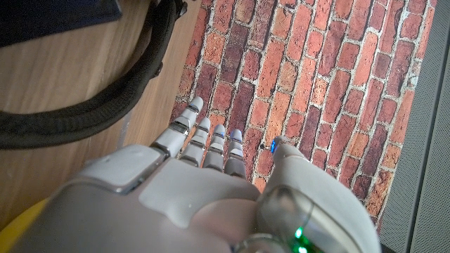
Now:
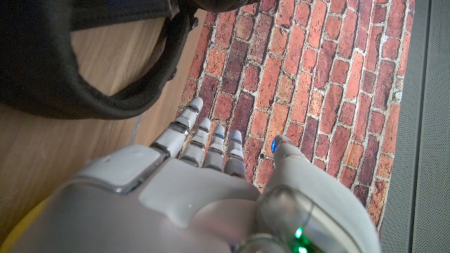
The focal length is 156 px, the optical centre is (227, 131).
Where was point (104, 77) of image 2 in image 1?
[75, 83]
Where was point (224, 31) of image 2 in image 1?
[223, 14]
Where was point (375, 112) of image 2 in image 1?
[386, 99]
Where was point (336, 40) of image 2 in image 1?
[346, 20]
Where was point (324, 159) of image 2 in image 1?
[325, 148]
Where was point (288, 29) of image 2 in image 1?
[293, 9]
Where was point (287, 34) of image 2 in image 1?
[292, 15]
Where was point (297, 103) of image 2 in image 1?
[299, 91]
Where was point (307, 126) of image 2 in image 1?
[309, 115]
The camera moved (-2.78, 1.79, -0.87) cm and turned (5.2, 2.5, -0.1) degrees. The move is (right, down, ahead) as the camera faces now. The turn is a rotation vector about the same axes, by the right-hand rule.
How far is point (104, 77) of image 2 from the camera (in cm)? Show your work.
In image 1: (75, 83)
Lens distortion: small
Corrected for the turn = (75, 83) rotated by (-5.2, -2.5, 0.1) degrees = (65, 96)
Shift in x = 65 - 104 = -39 px
Pixels from centre = 65 - 227 = -162 px
Depth = (focal length × move right - pixels from centre × move ahead) / shift = (156 × (-2.78) - (-162) × (-0.87)) / (-39) = (-433.68 - 140.94) / (-39) = -574.62 / (-39) = 14.7 cm
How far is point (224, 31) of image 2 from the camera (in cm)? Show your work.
In image 1: (223, 14)
Lens distortion: small, but non-square pixels can throw off triangulation
Estimated depth ≈ 57.1 cm
